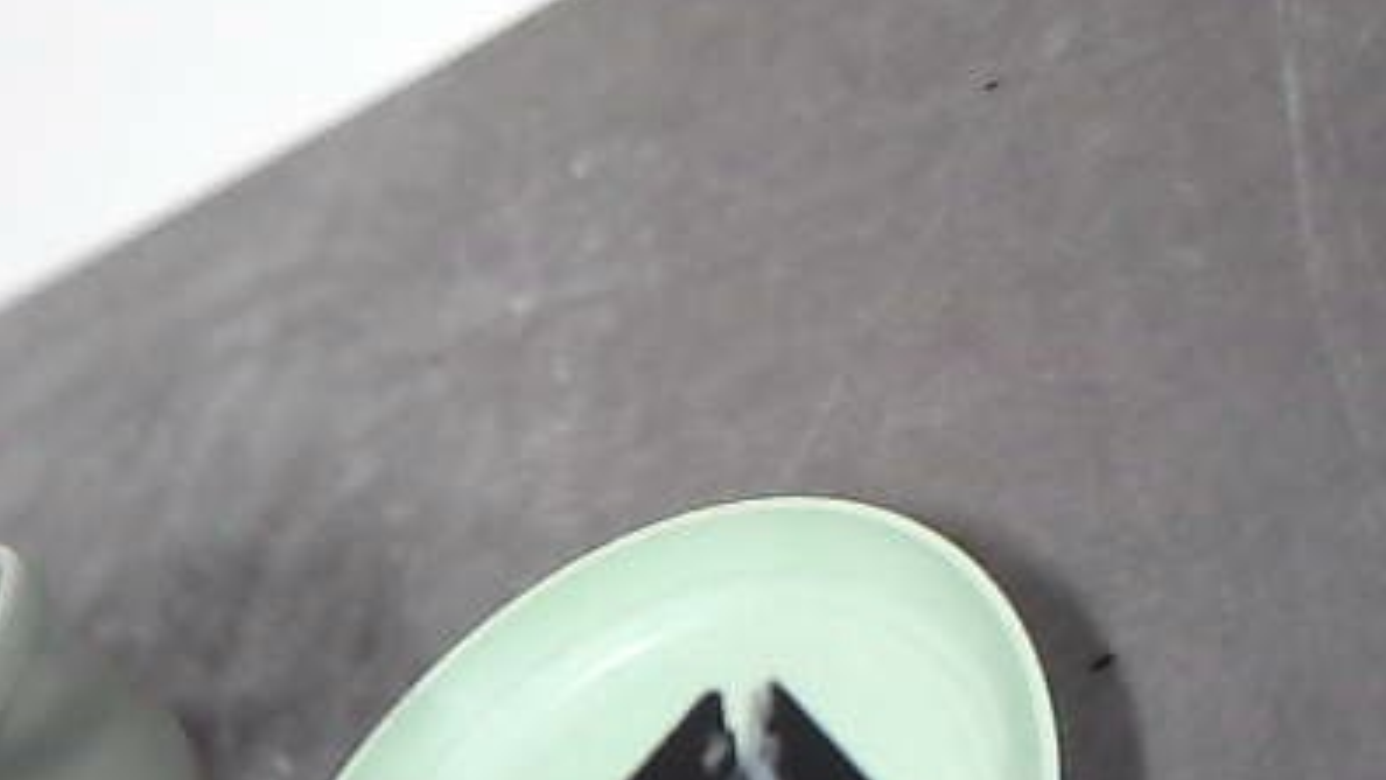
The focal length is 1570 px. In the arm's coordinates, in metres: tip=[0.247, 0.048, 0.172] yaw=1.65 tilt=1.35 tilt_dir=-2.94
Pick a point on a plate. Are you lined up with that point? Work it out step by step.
Plate: at (617, 711)
Where the gripper would land if it went straight down: below the picture
Gap right in the picture ≈ -0.114 m
Gap up in the picture ≈ 0.181 m
Picture right, in the arm's axes = (cos(yaw), sin(yaw)) = (cos(1.65), sin(1.65)) = (-0.079, 0.997)
Picture up, in the arm's axes = (-sin(yaw), cos(yaw)) = (-0.997, -0.079)
Move = gap right * picture right + gap up * picture up = -0.114 * (-0.079, 0.997) + 0.181 * (-0.997, -0.079) = (-0.171, -0.128) m
Target = tip + move = (0.247, 0.048) + (-0.171, -0.128) = (0.076, -0.080) m
Length of the move = sqrt((-0.171)^2 + (-0.128)^2) = 0.214 m
Lined up (within 0.02 m)? 0.214 >= 0.02, so no
